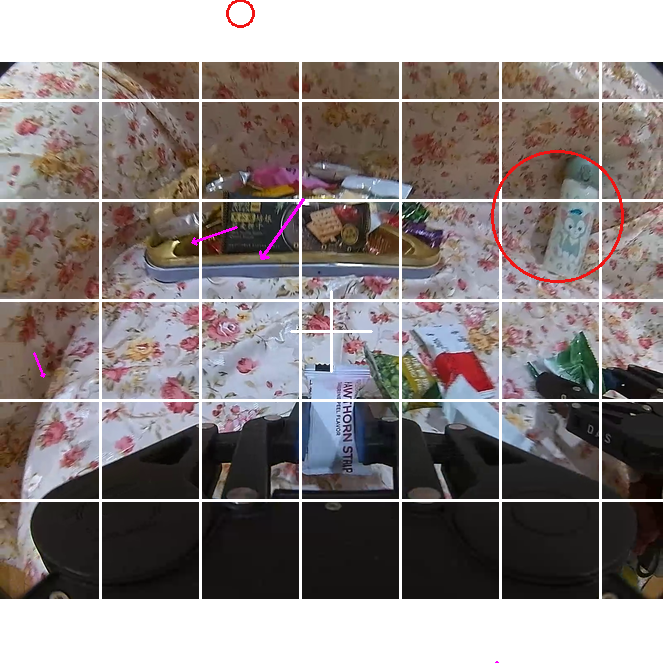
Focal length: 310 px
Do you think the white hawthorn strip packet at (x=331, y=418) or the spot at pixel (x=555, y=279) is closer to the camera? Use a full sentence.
In this photo, of the white hawthorn strip packet at (x=331, y=418) and the spot at pixel (x=555, y=279), the one closer to the camera is the white hawthorn strip packet at (x=331, y=418).
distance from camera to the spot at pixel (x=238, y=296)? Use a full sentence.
The camera sees the spot at pixel (x=238, y=296) at a depth of 255 millimetres.
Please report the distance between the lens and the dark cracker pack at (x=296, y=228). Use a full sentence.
The dark cracker pack at (x=296, y=228) lies at roughly 261 millimetres from the camera.
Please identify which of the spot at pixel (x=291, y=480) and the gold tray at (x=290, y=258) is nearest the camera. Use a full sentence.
Checking the spot at pixel (x=291, y=480) against the gold tray at (x=290, y=258), the one with less depth is the spot at pixel (x=291, y=480).
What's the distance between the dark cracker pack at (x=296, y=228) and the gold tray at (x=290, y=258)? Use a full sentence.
The distance from the dark cracker pack at (x=296, y=228) to the gold tray at (x=290, y=258) is 29 millimetres.
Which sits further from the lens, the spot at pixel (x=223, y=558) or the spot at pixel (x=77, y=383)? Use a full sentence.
When the spot at pixel (x=77, y=383) and the spot at pixel (x=223, y=558) are compared by camera distance, the farther is the spot at pixel (x=77, y=383).
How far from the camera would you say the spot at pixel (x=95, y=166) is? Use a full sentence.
Judging by eye, the spot at pixel (x=95, y=166) is 197 millimetres from the camera.
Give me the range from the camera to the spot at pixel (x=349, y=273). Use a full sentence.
Judging by eye, the spot at pixel (x=349, y=273) is 274 millimetres from the camera.
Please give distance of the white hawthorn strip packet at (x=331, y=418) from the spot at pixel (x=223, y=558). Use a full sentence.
A straight line from the white hawthorn strip packet at (x=331, y=418) to the spot at pixel (x=223, y=558) would be 97 millimetres long.
